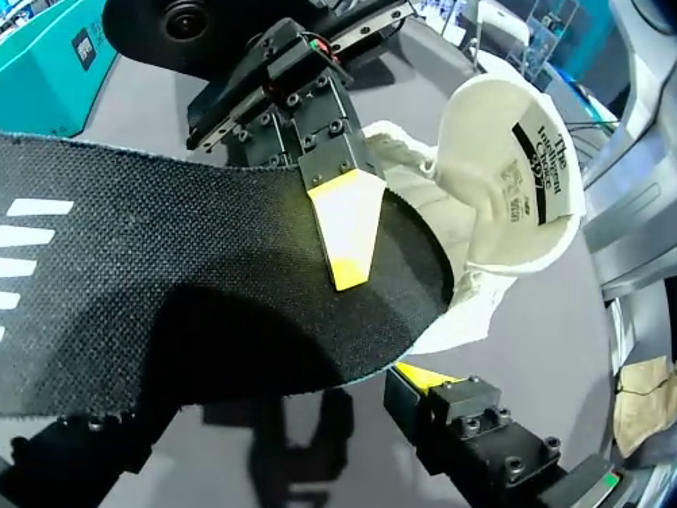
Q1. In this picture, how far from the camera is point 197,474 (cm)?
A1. 13.2 cm.

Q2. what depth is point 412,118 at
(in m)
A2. 0.287 m.

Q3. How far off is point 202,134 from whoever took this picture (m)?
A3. 0.128 m.

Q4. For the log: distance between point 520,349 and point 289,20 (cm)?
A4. 28.3 cm.

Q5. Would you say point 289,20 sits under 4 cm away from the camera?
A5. Nope.

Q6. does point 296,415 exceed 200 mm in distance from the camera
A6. Nope.

